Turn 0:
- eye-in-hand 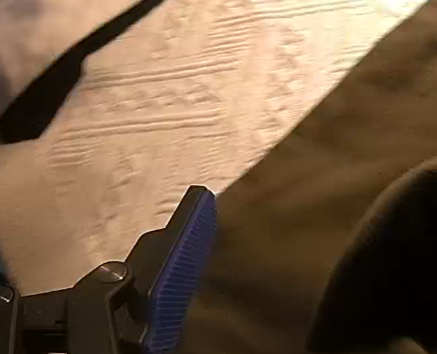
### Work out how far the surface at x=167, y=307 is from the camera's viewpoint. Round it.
0.08m.

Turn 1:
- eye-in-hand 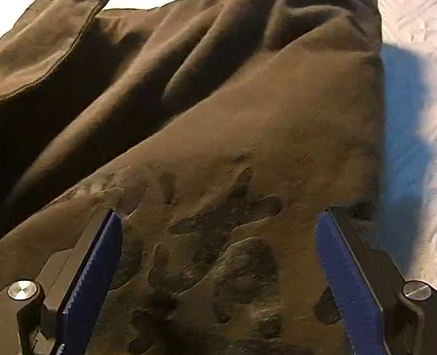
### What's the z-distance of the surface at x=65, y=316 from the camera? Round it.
0.07m.

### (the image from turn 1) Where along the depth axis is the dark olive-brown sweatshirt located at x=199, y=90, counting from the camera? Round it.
0.18m.

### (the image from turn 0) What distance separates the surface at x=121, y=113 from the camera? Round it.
0.22m.

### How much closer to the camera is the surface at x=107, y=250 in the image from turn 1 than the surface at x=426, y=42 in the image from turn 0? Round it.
0.06m.

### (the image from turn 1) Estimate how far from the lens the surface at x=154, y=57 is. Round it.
0.18m.

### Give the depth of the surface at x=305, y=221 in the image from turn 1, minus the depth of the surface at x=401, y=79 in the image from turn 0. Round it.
-0.03m.

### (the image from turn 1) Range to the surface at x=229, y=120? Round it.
0.15m.

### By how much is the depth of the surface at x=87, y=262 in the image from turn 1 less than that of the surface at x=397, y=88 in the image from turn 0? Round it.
0.07m.

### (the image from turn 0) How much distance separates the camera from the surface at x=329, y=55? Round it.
0.20m.

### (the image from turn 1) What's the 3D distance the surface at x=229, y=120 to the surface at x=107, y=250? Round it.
0.07m.

